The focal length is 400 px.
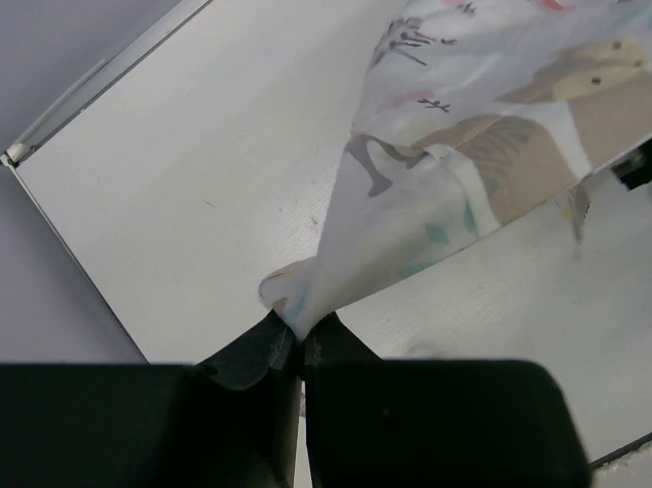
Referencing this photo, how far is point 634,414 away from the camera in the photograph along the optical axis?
449 mm

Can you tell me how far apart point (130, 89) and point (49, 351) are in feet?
1.09

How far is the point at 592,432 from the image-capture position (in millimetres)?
457

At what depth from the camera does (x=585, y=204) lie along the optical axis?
43.8 cm

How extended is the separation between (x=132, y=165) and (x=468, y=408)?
55.1 cm

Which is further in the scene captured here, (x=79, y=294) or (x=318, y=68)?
(x=79, y=294)

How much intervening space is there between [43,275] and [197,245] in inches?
8.17

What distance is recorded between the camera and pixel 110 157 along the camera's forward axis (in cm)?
50.8

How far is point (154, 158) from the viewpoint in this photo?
1.641ft

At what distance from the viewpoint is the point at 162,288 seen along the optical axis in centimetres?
51.3

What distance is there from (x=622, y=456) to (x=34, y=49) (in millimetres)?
797

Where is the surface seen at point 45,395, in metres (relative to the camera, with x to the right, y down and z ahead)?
(-0.023, 0.012, 0.032)

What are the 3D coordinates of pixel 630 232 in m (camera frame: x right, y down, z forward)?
(0.333, -0.012, 0.434)

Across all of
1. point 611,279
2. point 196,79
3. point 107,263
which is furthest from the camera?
point 107,263

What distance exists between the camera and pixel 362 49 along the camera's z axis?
45.6 cm

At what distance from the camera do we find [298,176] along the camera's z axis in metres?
0.48

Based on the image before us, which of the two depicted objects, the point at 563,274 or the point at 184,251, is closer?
the point at 563,274

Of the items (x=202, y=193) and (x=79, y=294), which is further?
(x=79, y=294)

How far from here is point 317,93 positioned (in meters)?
0.47

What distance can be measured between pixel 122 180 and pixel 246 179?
0.17 metres

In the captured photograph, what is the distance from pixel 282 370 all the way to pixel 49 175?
1.918 feet

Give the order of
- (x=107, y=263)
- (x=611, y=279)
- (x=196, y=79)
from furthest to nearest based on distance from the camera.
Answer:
(x=107, y=263)
(x=196, y=79)
(x=611, y=279)

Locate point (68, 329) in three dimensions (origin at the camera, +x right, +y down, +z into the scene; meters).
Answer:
(-0.323, 0.108, 0.492)
